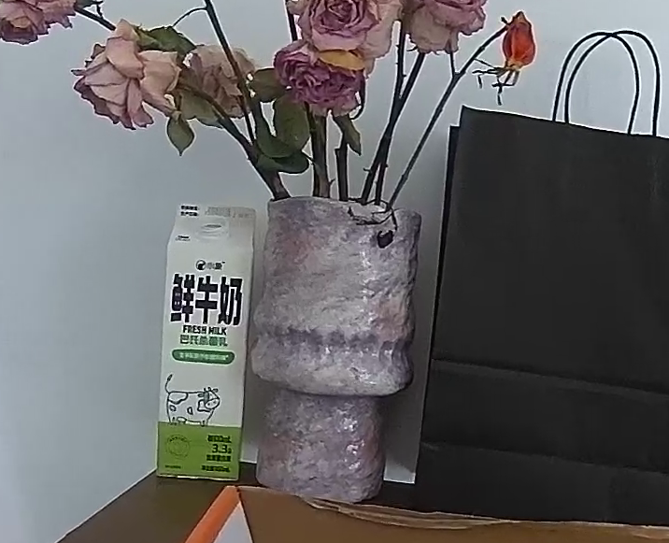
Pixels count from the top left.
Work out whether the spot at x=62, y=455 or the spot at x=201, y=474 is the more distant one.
spot at x=62, y=455
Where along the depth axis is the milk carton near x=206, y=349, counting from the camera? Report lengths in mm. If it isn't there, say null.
564
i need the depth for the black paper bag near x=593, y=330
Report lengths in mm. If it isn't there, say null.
504
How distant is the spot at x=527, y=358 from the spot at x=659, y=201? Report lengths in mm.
163
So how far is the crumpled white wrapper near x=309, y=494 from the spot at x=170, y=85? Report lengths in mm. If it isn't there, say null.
null
